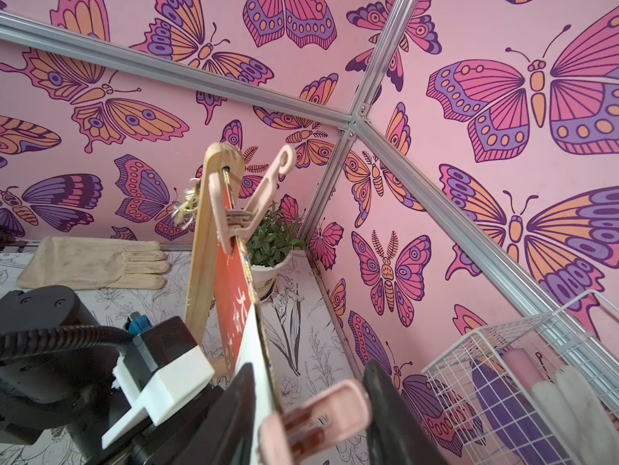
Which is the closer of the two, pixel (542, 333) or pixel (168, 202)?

pixel (542, 333)

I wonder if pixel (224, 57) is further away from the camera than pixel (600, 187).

yes

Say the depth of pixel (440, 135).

46.5 centimetres

